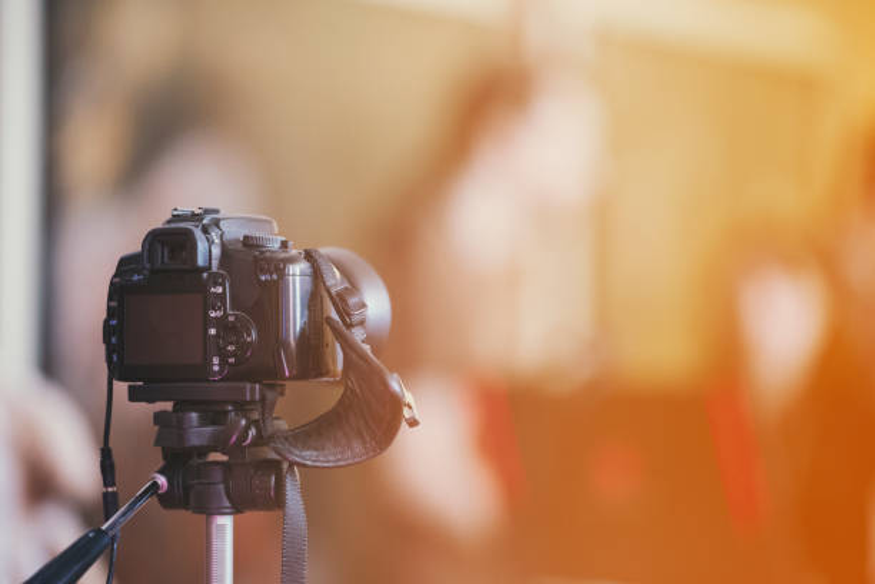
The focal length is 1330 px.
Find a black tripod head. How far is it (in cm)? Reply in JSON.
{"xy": [218, 445], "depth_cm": 75.4}
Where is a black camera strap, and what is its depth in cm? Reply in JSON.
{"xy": [359, 395], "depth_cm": 74.1}
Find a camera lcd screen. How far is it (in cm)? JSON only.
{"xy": [163, 328], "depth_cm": 74.8}
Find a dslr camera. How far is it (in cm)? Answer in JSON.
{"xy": [235, 305], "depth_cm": 75.7}
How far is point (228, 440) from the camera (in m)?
0.75
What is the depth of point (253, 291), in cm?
75.5
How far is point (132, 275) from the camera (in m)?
0.76
